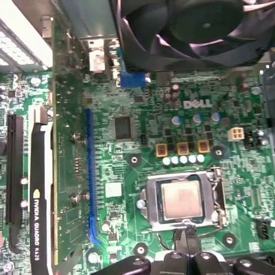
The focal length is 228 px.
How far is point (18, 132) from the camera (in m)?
0.190
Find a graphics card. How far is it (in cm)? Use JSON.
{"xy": [41, 195], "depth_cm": 12.1}
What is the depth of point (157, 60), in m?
0.149
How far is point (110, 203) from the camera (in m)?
0.191
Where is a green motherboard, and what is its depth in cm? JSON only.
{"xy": [125, 166], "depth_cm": 19.7}
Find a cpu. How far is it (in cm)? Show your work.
Pixel: (181, 200)
Opposite edges: (162, 201), (200, 198)
Size in pixels = √((200 − 162)² + (201 − 198)²) = 38 px
True size ≈ 3.2 cm
Distance = focal length × true size ÷ size in pixels = 228 × 3.2 ÷ 38 = 19.2 cm
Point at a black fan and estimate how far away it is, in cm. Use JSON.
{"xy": [193, 29], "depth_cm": 11.5}
